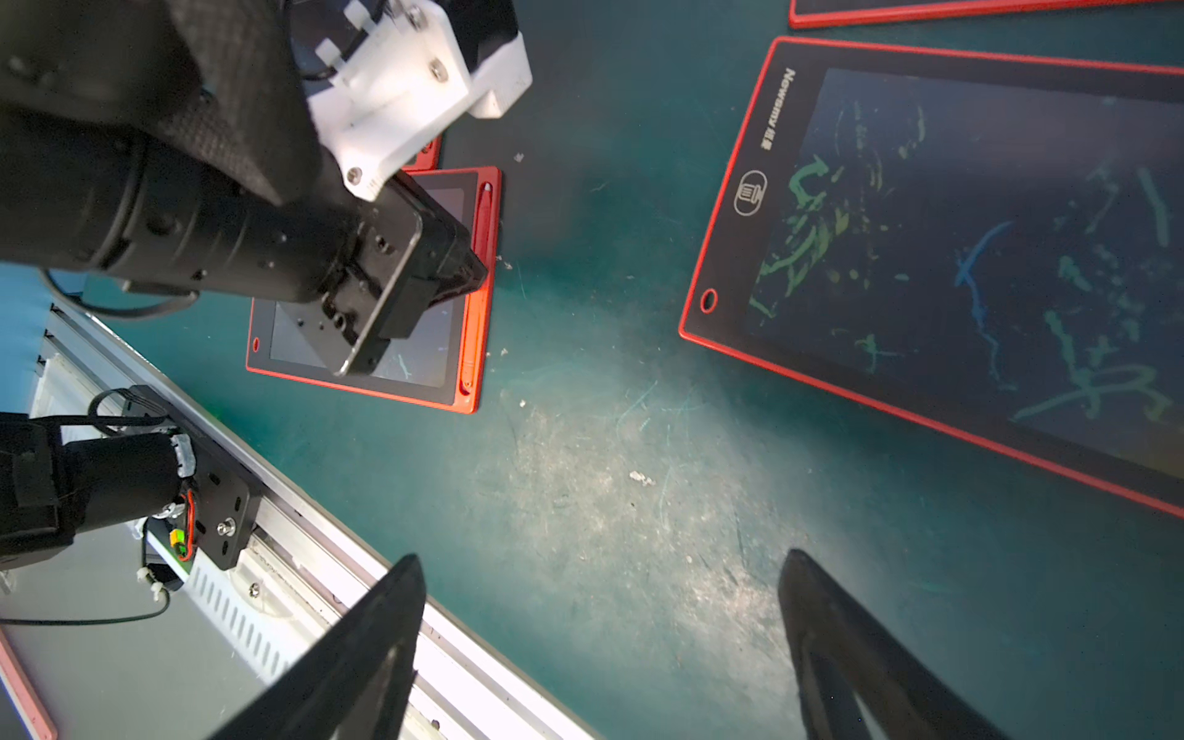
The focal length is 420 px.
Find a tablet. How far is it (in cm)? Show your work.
Location: (943, 253)
Opposite edges: (931, 427), (963, 53)
Apparent size = √((963 - 931)² + (427 - 53)²) = 375 px
Physical size ≈ 15.0 cm
Depth = focal length · physical size / apparent size = 420 · 15.0 / 375 = 16.8 cm
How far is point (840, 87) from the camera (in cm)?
19.5
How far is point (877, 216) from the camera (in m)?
0.186
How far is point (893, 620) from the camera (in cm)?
17.6
